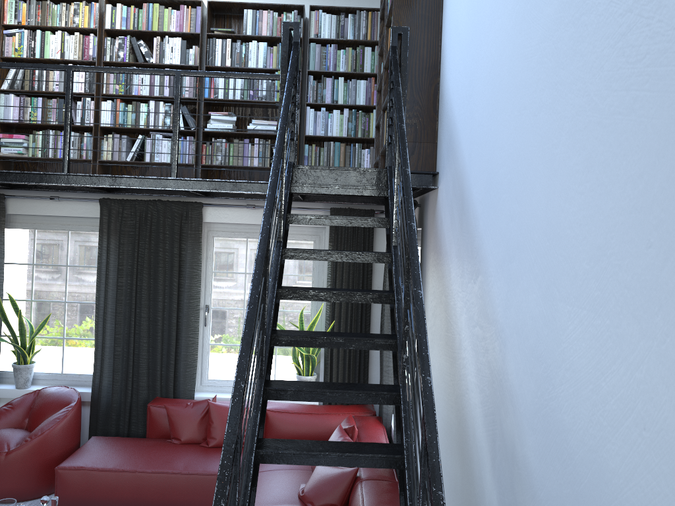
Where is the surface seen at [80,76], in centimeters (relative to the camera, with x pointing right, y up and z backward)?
(-227, 135, -514)

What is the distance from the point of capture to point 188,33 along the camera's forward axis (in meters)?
5.12

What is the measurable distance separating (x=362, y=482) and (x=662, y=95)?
3212 mm

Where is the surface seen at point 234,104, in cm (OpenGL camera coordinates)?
(-93, 113, -529)

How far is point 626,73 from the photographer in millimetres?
1192

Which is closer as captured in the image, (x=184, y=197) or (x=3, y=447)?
(x=3, y=447)

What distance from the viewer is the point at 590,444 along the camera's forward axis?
1.28 m

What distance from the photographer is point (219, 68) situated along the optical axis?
516 cm

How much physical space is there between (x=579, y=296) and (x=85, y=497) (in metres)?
4.19

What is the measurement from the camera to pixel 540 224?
1.66m

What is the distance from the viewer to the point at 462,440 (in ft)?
8.15

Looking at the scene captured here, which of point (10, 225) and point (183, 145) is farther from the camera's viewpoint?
point (10, 225)

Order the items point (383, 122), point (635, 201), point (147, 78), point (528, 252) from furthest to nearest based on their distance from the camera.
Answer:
point (147, 78) > point (383, 122) > point (528, 252) > point (635, 201)

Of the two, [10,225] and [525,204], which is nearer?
[525,204]

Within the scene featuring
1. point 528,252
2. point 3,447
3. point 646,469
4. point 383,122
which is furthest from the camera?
point 3,447

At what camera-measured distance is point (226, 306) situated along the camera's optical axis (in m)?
5.54

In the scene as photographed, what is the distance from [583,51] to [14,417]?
5222mm

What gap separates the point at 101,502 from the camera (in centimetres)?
428

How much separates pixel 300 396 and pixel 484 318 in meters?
0.77

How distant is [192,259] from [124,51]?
1.92 meters

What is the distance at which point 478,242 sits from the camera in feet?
7.73

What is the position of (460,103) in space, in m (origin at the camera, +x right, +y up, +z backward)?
(0.59, 0.61, -2.81)

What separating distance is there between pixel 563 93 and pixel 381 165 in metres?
2.45
